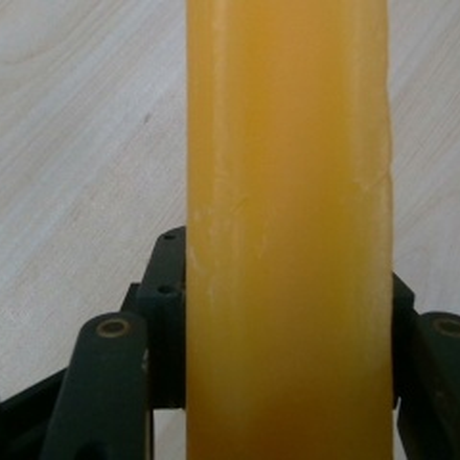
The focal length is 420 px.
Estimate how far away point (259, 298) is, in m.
0.064
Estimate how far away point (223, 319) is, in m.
0.066
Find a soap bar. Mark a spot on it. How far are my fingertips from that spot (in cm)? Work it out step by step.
Where the fingertips would meet: pixel (258, 257), depth ≈ 11.4 cm
Soap bar: pixel (288, 225), depth ≈ 6.4 cm
Ahead = object depth − fingertip depth = 6.4 − 11.4 = -5.0 cm
Right of the fingertips ≈ 0.1 cm
Down from the fingertips ≈ -0.8 cm
Straight-line distance = √(ahead² + right² + down²) = √((-5.0)² + 0.1² + (-0.8)²) = 5.1 cm
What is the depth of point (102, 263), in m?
0.164
